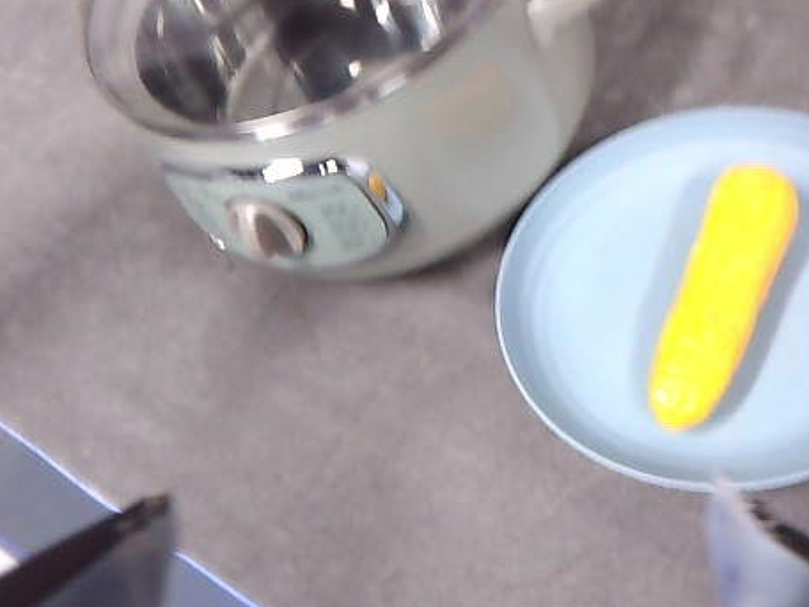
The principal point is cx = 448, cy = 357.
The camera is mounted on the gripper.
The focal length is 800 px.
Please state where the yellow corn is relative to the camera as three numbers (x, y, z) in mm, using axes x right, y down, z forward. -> (118, -27, 346)
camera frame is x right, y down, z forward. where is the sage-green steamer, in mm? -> (10, -102, 360)
